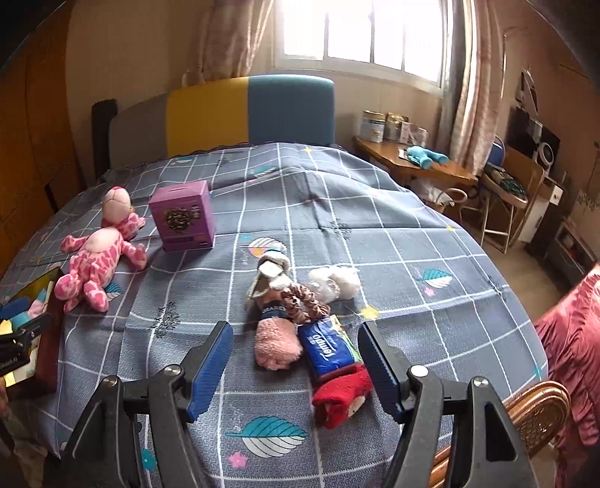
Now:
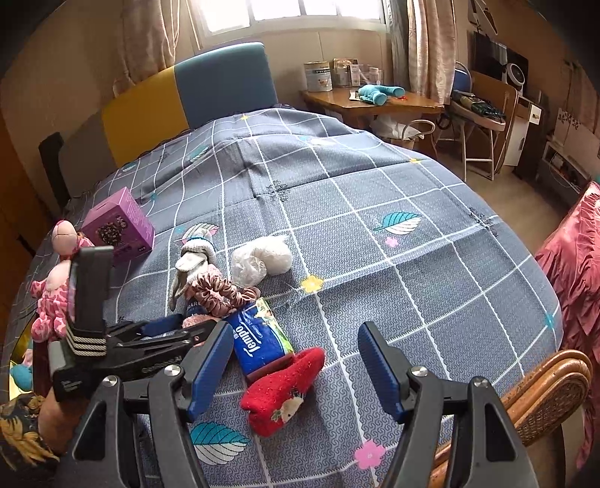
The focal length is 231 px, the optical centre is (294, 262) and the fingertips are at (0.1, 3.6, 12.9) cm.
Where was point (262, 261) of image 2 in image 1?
[338, 286]
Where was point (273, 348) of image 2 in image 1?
[346, 356]
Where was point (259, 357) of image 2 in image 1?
[334, 362]
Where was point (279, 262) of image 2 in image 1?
[351, 289]
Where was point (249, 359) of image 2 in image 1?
[324, 362]
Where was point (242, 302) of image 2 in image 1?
[319, 315]
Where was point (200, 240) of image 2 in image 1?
[280, 253]
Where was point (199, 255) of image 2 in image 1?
[278, 266]
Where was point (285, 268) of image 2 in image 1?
[352, 295]
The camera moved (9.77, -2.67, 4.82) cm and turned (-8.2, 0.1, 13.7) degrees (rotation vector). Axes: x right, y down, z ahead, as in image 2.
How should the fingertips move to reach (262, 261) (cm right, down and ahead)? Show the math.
Match in image 1: (338, 286)
Lens distortion: small
With the camera's turn undone = (338, 286) rotated by (8.2, -0.1, -13.7) degrees = (338, 242)
Disparity in x = 338 - 262 = 76 px
Pixels from centre = 338 - 294 = 44 px
Depth = (focal length * move right - pixels from centre * move ahead) / disparity = (231 * 9.77 - 44 * 4.82) / 76 = (2256.87 - 212.08) / 76 = 2044.79 / 76 = 26.9 cm
Right of the camera = (x - centre x) * depth / focal length = (262 - 294) * 26.9 / 231 = -3.7 cm
Down from the camera = (y - centre y) * depth / focal length = (261 - 262) * 26.9 / 231 = -0.1 cm
Offset = (right, down, depth) - fingertips = (-3.7, -0.1, 26.9) - (0.1, 3.6, 12.9) = (-3.8, -3.7, 14.0) cm
Is that point where the fingertips would close? no
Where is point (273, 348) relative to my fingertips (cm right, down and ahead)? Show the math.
Match in image 1: (346, 356)
Lens distortion: too large to triangulate
Depth: about 20.7 cm
Right of the camera: about -2.0 cm
Down from the camera: about 8.2 cm
Offset = (right, down, depth) - fingertips = (-2.0, 8.2, 20.7) - (0.1, 3.6, 12.9) = (-2.1, 4.6, 7.8) cm
Is that point where the fingertips would close? no
